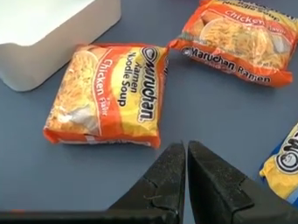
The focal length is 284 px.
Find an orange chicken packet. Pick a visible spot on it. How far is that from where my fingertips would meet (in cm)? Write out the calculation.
Where the fingertips would meet: at (185, 152), depth: about 11.0 cm
Orange chicken packet: at (108, 93), depth: about 27.4 cm
Ahead = object depth - fingertip depth = 27.4 - 11.0 = 16.4 cm
Right of the fingertips: about -5.9 cm
Down from the fingertips: about -2.8 cm
Distance = sqrt(ahead^2 + right^2 + down^2) = sqrt(16.4^2 + (-5.9)^2 + (-2.8)^2) = 17.7 cm
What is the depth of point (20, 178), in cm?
26.8
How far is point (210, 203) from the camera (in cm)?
7.2
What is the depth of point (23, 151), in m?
0.285
